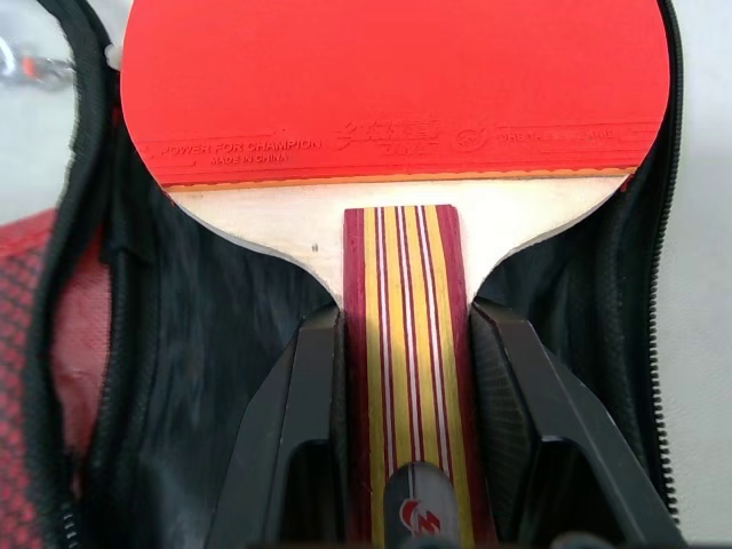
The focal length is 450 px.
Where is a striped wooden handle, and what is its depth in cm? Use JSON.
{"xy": [405, 303], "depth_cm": 8.7}
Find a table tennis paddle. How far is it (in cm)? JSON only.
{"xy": [387, 145], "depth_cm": 10.8}
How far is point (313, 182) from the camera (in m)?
0.107
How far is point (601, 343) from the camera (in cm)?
11.4
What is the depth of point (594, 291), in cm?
11.9
